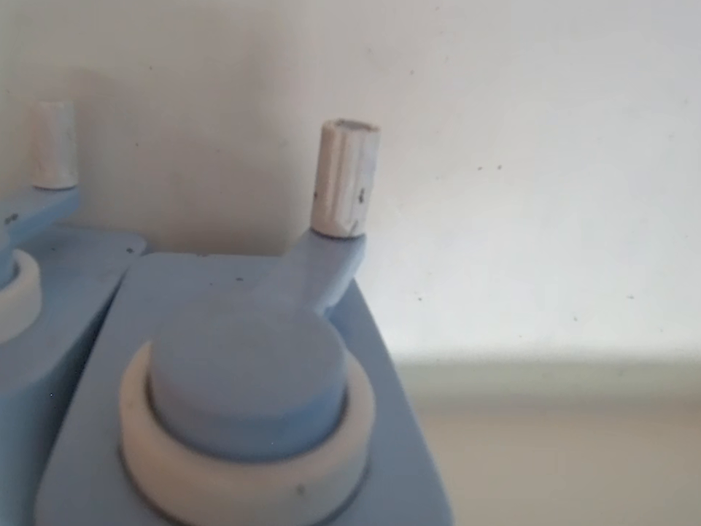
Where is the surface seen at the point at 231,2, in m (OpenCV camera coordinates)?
(-0.030, -0.060, 0.119)

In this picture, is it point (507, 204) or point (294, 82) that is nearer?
point (294, 82)

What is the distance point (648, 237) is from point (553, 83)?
5.1 cm

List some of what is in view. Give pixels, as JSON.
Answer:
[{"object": "blue sharpener", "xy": [237, 451]}]

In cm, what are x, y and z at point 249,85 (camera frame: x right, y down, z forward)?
(-2.7, -4.3, 12.6)

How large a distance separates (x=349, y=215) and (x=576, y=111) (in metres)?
0.08

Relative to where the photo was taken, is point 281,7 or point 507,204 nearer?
point 281,7

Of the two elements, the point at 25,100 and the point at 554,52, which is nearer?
the point at 25,100

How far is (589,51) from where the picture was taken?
5.45 inches

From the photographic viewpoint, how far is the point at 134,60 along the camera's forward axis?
118mm

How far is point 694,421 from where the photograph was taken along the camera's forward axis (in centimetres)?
18.3

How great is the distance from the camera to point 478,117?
0.14m

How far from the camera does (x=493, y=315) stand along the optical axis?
0.16m

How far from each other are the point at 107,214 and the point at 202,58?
4.9 cm

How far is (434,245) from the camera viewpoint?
150 millimetres

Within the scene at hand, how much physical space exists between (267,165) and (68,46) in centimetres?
5.9

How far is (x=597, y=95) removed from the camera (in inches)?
5.62

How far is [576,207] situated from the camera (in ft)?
0.50
